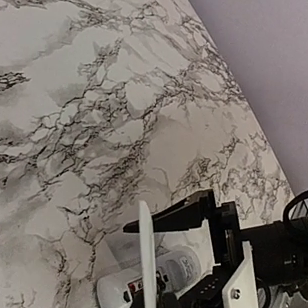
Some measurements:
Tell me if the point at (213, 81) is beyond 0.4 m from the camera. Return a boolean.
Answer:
true
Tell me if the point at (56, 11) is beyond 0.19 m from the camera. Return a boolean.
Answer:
true
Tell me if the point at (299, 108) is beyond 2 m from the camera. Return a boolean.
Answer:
false
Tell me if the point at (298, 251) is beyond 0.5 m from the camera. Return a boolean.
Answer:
false
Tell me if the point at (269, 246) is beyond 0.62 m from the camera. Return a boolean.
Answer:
false
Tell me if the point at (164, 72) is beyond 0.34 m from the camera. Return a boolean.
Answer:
true
